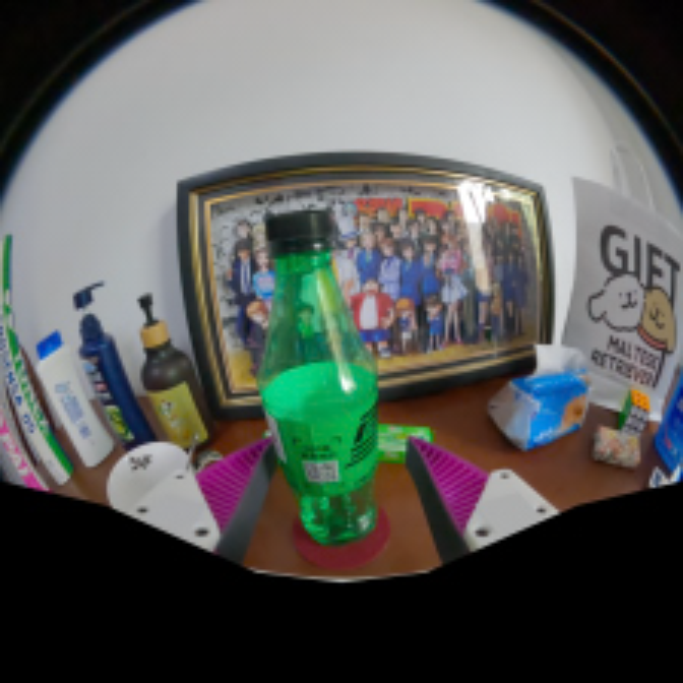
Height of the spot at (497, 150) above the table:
0.427 m.
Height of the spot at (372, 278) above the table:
0.177 m.
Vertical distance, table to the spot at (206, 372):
0.086 m.
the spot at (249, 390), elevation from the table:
0.043 m.
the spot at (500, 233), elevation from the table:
0.244 m.
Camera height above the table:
0.241 m.
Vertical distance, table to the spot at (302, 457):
0.138 m.
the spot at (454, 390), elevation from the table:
0.000 m.
